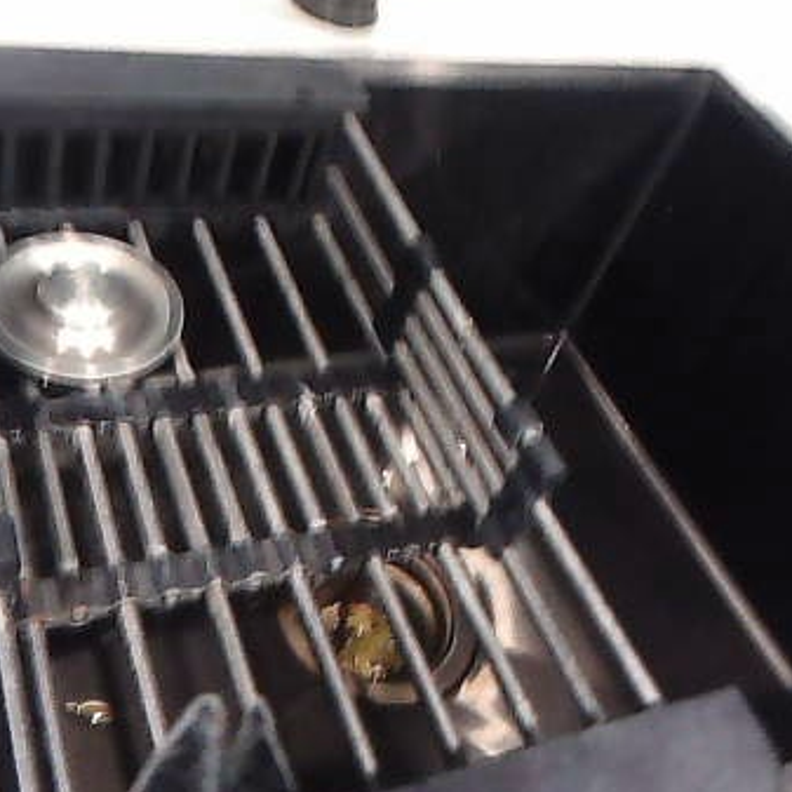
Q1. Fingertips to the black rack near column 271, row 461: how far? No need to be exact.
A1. 14 inches

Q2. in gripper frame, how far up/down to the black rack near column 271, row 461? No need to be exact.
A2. 7 inches down

